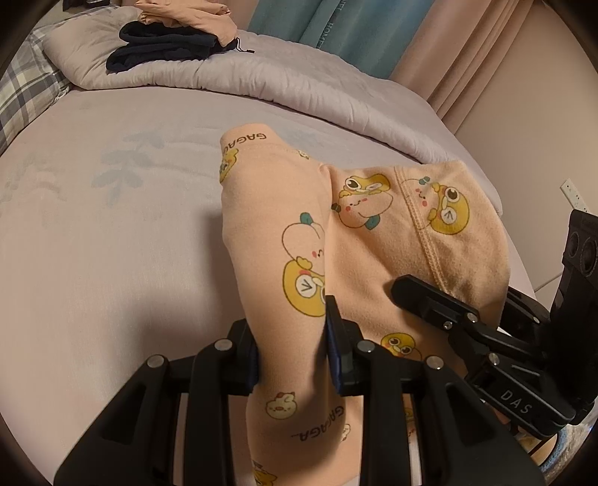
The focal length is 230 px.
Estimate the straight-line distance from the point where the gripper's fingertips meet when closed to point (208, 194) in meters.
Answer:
0.140

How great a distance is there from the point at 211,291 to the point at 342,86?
585 mm

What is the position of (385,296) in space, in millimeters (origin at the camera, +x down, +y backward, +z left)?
(31, -123, -53)

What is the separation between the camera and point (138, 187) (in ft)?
0.583

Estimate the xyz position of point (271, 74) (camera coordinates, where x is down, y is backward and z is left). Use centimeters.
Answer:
(-31.1, -33.4, 4.3)

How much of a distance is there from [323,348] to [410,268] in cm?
7.6

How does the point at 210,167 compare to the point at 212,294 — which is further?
the point at 210,167

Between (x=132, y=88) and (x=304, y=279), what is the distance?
0.459 m

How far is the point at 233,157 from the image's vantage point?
101 millimetres

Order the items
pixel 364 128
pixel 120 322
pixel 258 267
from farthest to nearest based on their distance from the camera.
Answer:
pixel 364 128, pixel 120 322, pixel 258 267

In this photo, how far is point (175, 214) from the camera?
0.182 metres

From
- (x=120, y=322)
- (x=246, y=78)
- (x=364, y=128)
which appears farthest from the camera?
(x=364, y=128)

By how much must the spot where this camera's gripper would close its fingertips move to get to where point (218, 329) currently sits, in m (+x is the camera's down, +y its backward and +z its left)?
(0.028, -0.019, 0.055)

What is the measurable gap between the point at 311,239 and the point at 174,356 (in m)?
0.125

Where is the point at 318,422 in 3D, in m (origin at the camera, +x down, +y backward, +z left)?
(0.070, -0.068, -0.009)

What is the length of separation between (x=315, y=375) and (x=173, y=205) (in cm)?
18.3

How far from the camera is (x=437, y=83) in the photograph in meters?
0.746

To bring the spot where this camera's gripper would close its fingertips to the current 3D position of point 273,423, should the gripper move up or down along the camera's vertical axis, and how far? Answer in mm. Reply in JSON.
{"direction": "down", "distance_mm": 32}

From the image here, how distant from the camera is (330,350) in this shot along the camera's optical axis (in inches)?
3.05

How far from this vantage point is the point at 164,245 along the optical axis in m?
0.163

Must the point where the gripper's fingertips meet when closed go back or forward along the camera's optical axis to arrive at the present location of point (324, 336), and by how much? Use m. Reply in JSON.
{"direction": "back", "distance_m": 0.047}

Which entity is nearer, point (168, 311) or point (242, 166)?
point (242, 166)

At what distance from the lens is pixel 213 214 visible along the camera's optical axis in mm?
199

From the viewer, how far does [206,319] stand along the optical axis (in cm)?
15.0

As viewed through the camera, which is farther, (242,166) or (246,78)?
(246,78)

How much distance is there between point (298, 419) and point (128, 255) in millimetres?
167

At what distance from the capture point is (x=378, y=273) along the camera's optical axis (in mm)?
129
